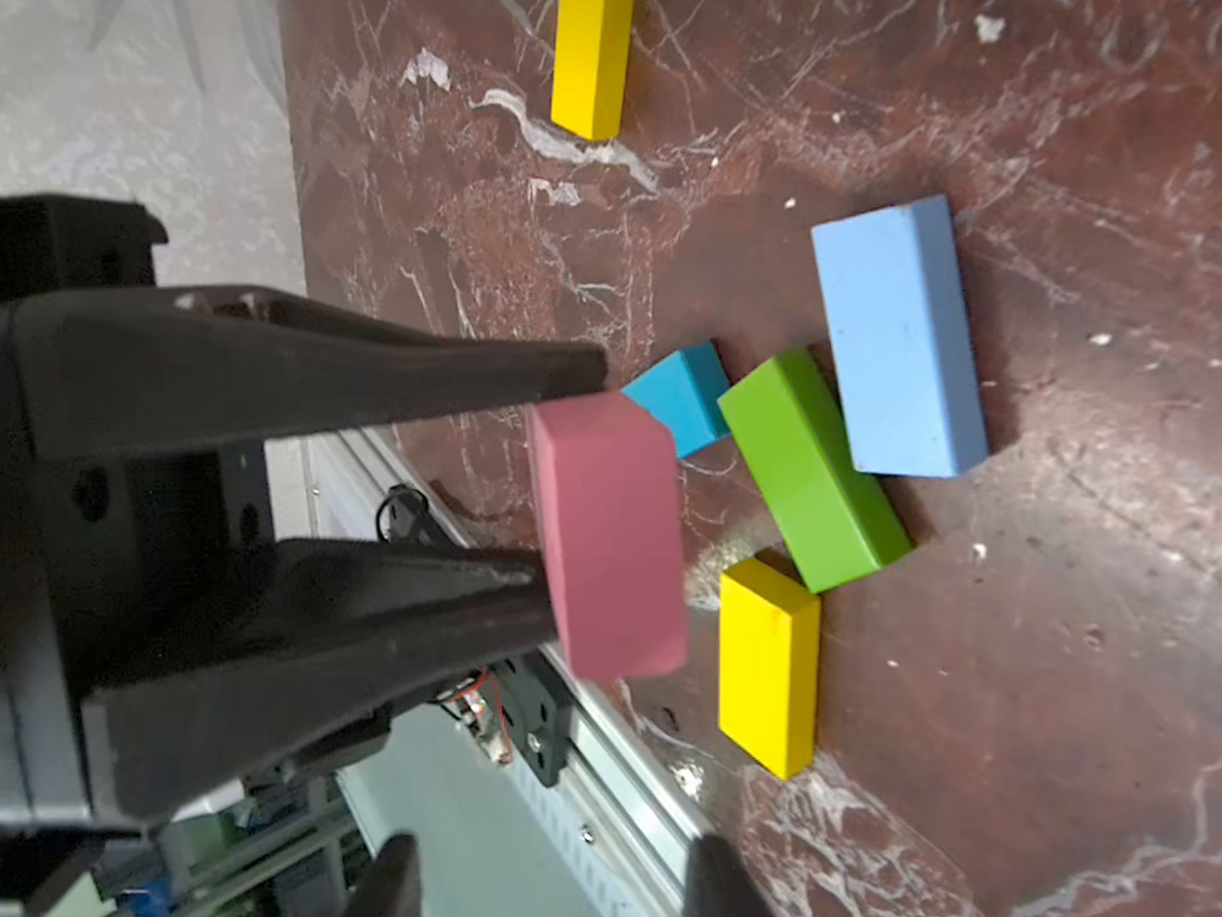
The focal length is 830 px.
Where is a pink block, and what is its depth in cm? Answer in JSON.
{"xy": [596, 444], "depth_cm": 9.7}
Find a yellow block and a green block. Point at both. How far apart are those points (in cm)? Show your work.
Yellow block: at (767, 608), depth ~ 25.6 cm
Green block: at (834, 516), depth ~ 22.5 cm
Gap across the image ~ 3.2 cm
Depth gap = 25.6 - 22.5 = 3.1 cm
Total distance = sqrt(gap across the image**2 + depth gap**2) = sqrt(3.2**2 + 3.1**2) = 4.5 cm
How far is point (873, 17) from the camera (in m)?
0.197
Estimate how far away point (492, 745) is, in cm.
49.7
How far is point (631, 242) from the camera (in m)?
0.293
